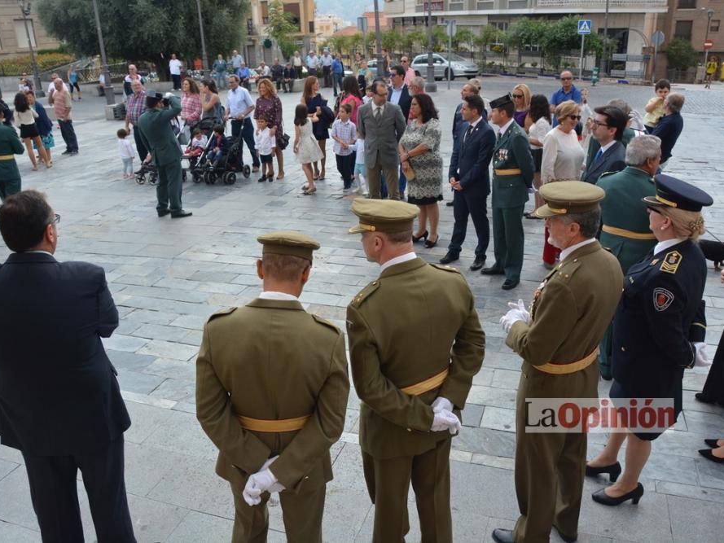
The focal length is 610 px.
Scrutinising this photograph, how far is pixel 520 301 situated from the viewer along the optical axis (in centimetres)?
312

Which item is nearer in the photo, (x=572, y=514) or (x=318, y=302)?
(x=572, y=514)

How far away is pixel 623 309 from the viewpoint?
316cm

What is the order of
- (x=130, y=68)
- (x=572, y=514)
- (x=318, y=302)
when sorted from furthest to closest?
(x=130, y=68)
(x=318, y=302)
(x=572, y=514)

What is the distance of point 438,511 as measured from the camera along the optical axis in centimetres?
273

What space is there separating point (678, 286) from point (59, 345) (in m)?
2.81

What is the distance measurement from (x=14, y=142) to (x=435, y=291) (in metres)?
8.19

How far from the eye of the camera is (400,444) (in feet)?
8.55

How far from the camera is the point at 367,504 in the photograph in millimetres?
3385

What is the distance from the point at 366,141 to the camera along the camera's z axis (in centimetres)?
815

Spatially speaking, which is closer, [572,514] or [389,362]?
[389,362]

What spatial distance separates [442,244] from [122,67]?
32881 millimetres

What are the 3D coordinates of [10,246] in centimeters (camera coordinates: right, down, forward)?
(-148, -11, 257)

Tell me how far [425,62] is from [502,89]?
5.48m

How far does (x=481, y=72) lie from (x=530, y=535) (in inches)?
1578

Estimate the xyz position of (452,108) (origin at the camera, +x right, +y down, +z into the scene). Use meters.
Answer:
(2.87, -5.16, 19.13)

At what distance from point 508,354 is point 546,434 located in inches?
86.2

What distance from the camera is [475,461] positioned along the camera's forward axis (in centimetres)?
369

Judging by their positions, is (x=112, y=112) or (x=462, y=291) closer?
(x=462, y=291)

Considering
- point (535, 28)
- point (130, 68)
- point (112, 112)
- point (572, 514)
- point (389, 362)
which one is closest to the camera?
point (389, 362)

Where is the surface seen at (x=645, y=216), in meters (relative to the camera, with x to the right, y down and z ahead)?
(1.95, -0.38, 4.13)

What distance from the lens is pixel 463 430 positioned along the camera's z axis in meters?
4.00

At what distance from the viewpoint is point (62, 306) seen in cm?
252
